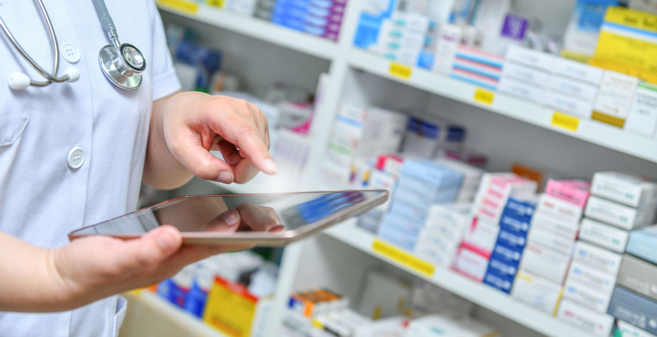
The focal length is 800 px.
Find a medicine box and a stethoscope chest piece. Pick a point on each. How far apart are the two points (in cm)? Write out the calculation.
Medicine box: at (431, 172), depth ≈ 113.7 cm
Stethoscope chest piece: at (123, 65), depth ≈ 71.3 cm
Difference in the image plane ≈ 34.6 cm
Depth difference = 113.7 − 71.3 = 42.4 cm
Straight-line distance = √(difference in the image plane² + depth difference²) = √(34.6² + 42.4²) = 54.7 cm
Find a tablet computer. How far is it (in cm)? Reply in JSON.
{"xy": [241, 216], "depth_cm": 65.5}
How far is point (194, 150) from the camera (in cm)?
68.7
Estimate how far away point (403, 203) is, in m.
1.178
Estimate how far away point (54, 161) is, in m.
0.683
